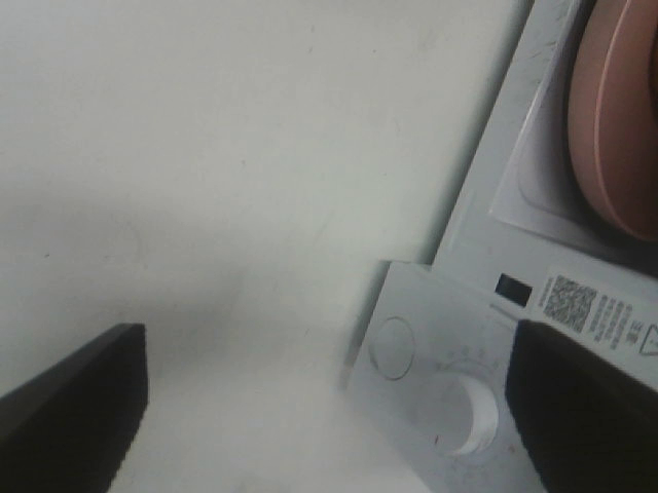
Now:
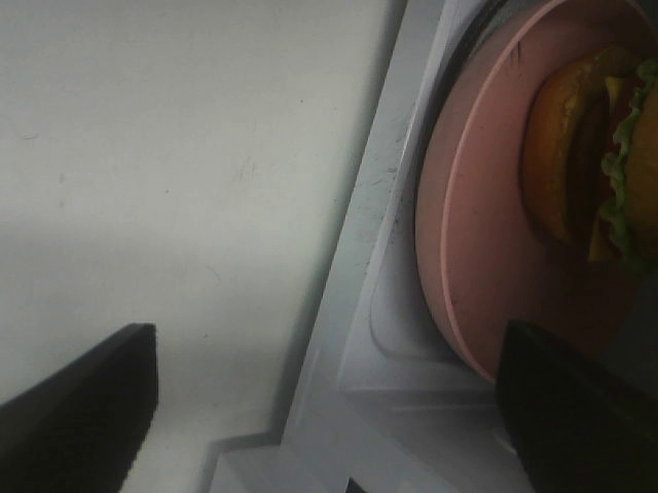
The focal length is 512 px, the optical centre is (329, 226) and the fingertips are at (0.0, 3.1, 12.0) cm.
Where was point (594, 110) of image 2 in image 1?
out of view
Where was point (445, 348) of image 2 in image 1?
[577, 209]
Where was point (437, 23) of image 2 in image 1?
out of view
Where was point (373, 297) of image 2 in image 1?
[523, 152]
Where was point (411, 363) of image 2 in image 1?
[548, 214]
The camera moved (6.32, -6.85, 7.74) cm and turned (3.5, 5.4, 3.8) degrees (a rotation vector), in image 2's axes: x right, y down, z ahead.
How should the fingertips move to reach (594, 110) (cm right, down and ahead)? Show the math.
Same point in image 1: out of view, so can't triangulate
Depth by eye ~ 25.5 cm
Right of the camera = (x - centre x) * depth / focal length = (594 - 329) * 25.5 / 512 = 13.2 cm
Down from the camera = (y - centre y) * depth / focal length = (110 - 226) * 25.5 / 512 = -5.8 cm
From the fingertips = (right, down, depth) - fingertips = (13.2, -5.8, 25.5) - (0.0, 3.1, 12.0) = (13.2, -8.9, 13.5) cm
If I closed now, would that point be between the fingertips? no
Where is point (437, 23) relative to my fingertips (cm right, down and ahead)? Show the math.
Same point in image 1: out of view, so can't triangulate
Depth by eye ~ 23.5 cm
Right of the camera = (x - centre x) * depth / focal length = (437 - 329) * 23.5 / 512 = 5.0 cm
Down from the camera = (y - centre y) * depth / focal length = (23 - 226) * 23.5 / 512 = -9.3 cm
From the fingertips = (right, down, depth) - fingertips = (5.0, -9.3, 23.5) - (0.0, 3.1, 12.0) = (5.0, -12.4, 11.5) cm
If I closed now, would that point be between the fingertips? no
